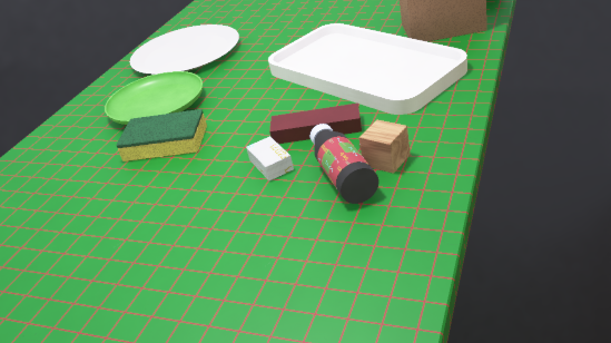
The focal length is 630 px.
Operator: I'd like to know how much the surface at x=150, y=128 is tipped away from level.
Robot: 0 deg
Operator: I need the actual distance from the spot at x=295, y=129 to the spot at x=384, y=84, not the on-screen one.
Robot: 17.0 cm
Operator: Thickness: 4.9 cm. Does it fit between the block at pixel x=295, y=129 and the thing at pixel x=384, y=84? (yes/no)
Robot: no
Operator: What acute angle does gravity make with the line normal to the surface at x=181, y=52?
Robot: 0 deg
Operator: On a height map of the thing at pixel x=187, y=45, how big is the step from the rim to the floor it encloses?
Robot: 1.1 cm
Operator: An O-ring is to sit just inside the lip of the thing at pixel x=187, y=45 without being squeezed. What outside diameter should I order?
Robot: 19.8 cm
